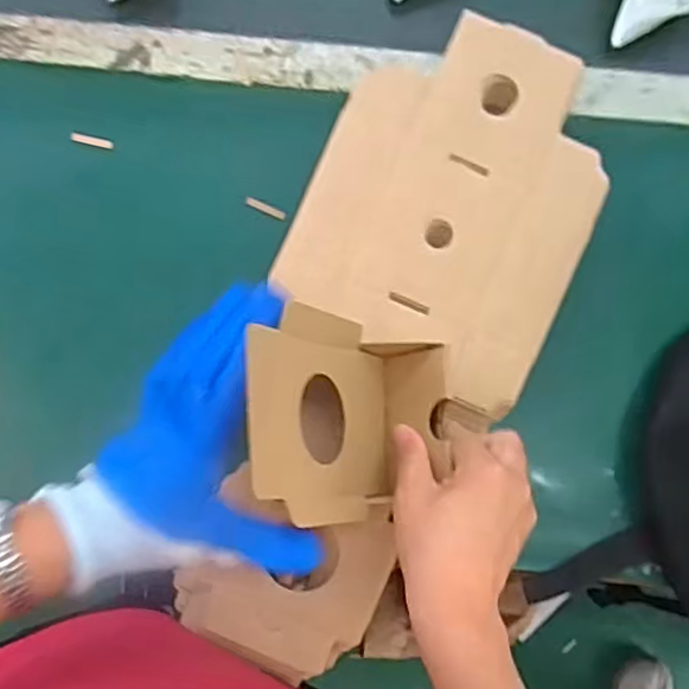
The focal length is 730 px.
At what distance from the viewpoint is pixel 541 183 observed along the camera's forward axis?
0.57 metres

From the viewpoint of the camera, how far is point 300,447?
1.313ft

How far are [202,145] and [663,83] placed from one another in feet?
1.19

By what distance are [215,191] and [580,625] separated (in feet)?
3.58

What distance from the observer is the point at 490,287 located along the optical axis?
1.802ft

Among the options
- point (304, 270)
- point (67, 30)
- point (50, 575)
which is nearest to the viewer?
point (50, 575)

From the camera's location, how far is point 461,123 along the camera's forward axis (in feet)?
1.89

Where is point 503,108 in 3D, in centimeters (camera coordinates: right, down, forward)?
(10.6, -16.0, 58.5)

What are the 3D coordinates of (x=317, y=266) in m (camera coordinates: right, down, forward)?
(-0.023, -0.051, 0.532)

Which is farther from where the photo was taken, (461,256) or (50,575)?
(461,256)

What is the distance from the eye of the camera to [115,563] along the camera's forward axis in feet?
1.15

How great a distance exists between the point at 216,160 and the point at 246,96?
0.06 m

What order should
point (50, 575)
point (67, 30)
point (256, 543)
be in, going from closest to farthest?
1. point (50, 575)
2. point (256, 543)
3. point (67, 30)

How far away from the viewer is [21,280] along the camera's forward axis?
55.1 cm

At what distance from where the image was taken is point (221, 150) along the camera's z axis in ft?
1.94

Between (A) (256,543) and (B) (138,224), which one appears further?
(B) (138,224)

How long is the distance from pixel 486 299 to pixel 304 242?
0.13m

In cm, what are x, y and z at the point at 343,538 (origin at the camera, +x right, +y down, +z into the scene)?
(-0.2, 13.4, 48.9)

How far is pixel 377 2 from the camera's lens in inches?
25.51

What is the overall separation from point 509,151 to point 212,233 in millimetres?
221

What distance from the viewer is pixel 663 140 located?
60.7 centimetres

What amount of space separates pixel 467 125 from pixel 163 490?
353 mm

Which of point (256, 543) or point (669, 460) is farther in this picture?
point (669, 460)
